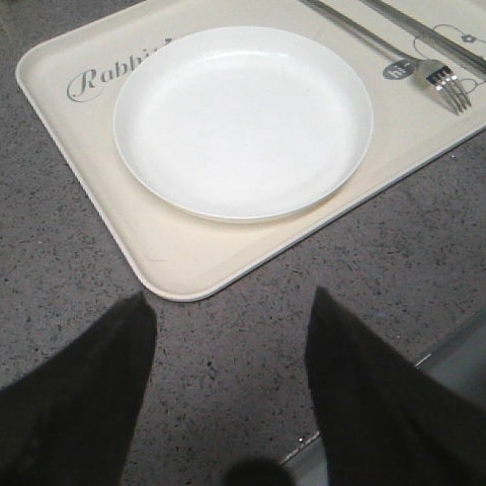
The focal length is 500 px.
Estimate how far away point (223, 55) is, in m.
0.404
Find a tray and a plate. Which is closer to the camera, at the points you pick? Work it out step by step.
Tray: pixel (184, 255), depth ≈ 31.4 cm
Plate: pixel (243, 124), depth ≈ 36.9 cm
Comparison: 31.4 < 36.9
Closer: tray
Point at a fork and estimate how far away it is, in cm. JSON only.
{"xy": [432, 73], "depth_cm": 38.1}
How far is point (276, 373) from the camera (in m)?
0.273
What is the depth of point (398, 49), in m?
0.406
